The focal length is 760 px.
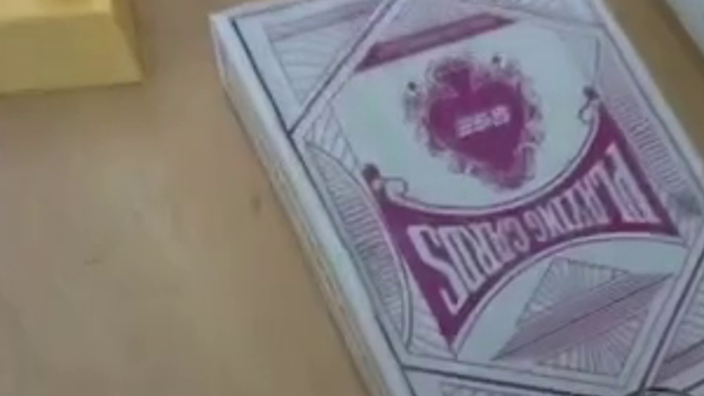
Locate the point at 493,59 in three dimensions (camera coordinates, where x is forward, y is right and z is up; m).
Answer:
(0.129, 0.024, 0.023)

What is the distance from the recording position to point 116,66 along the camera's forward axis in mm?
142

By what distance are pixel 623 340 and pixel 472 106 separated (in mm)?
45

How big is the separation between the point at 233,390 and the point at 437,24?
0.225ft

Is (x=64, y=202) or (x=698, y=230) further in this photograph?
(x=64, y=202)

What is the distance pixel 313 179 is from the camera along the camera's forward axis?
0.12 meters

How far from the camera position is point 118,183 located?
13.9 centimetres

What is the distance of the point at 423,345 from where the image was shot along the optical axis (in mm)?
108

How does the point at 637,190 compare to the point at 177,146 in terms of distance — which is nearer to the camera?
the point at 637,190

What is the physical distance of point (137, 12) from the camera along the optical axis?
0.15 m

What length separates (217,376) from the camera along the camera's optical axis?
0.12 meters

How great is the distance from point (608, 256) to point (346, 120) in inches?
1.82

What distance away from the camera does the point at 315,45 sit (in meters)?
0.13

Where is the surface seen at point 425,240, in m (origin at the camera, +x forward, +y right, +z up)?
(0.115, 0.011, -0.006)

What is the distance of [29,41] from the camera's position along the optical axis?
134mm

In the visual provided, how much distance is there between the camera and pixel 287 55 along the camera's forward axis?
5.06 inches

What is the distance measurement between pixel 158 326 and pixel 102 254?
16 millimetres

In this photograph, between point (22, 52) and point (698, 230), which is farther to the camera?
point (22, 52)

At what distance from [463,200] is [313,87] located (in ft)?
0.10

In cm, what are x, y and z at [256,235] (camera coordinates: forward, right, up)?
(13.5, -1.5, -0.7)

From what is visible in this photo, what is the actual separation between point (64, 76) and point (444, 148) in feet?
0.22
